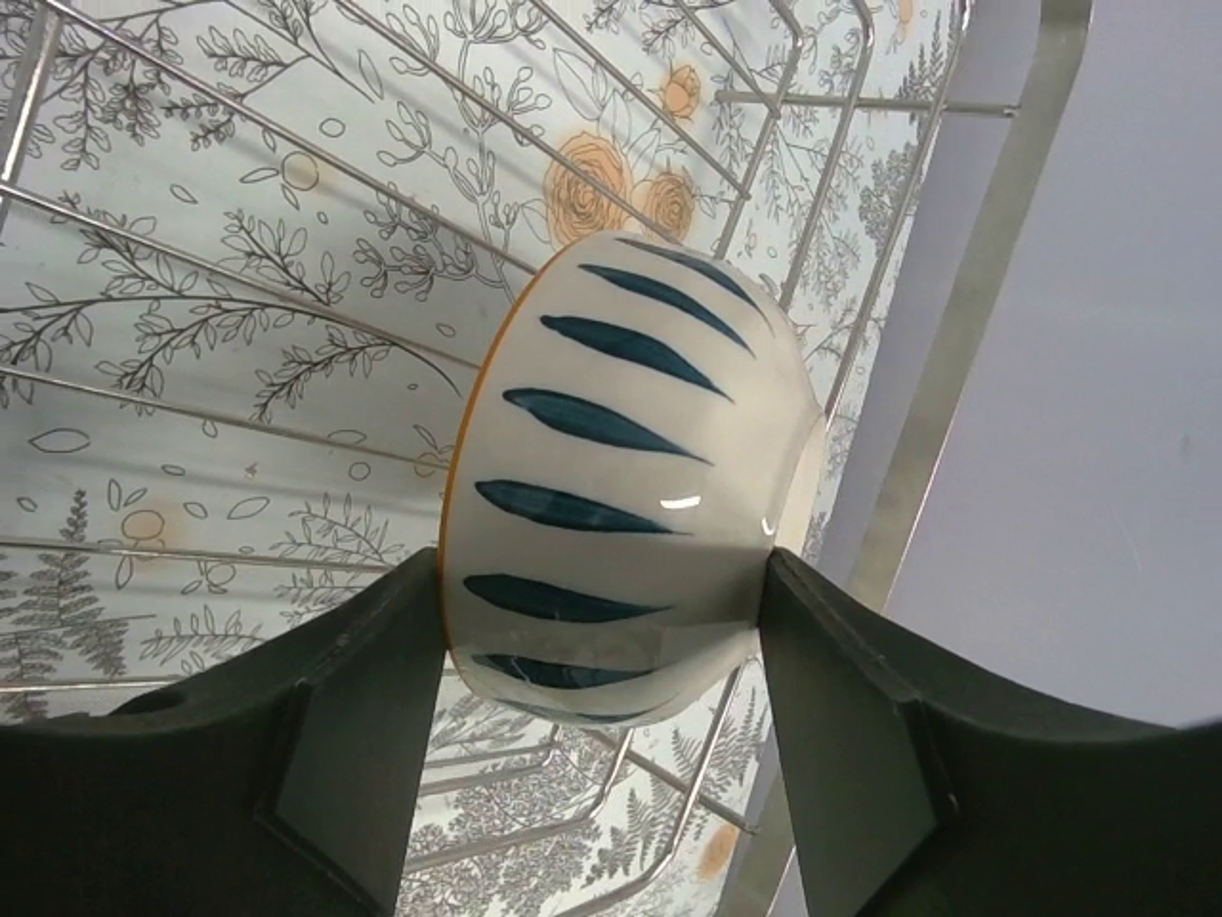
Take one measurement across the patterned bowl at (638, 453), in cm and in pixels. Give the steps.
True size ~ 9.6 cm
Edges: (562, 723), (698, 255)
Size in pixels = sqrt((698 - 562)**2 + (723 - 255)**2) = 487 px
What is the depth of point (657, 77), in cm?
25.4
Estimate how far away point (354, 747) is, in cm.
9.3
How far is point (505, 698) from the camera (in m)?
0.144
